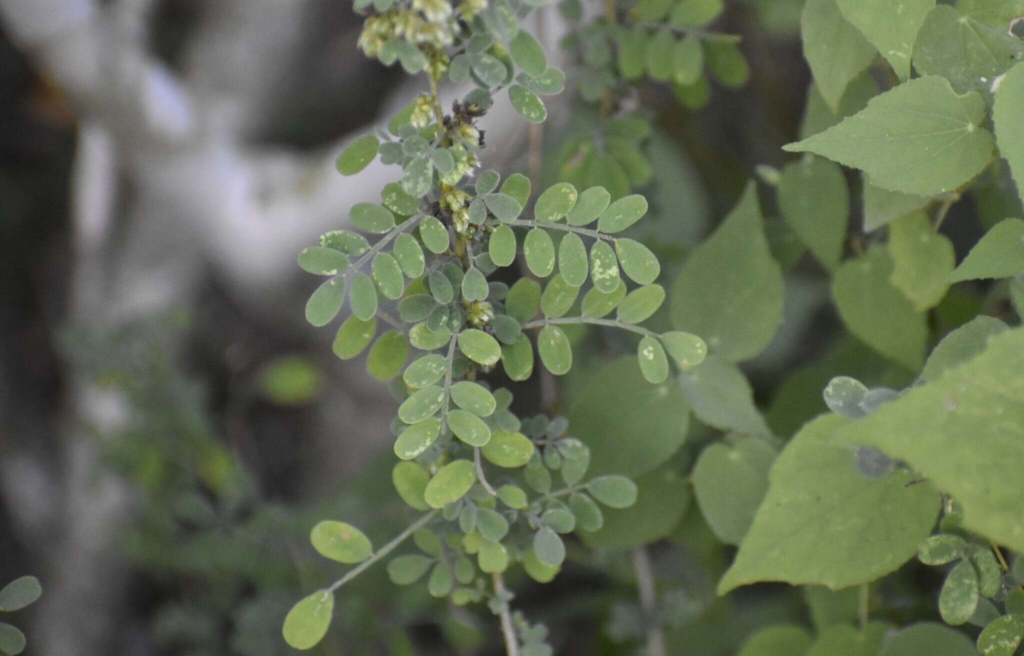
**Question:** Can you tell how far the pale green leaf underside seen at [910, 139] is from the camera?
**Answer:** 25.5 cm, roughly.

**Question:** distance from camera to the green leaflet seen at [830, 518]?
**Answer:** 25.5 cm.

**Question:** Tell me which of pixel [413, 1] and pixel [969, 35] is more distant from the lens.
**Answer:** My answer is pixel [969, 35].

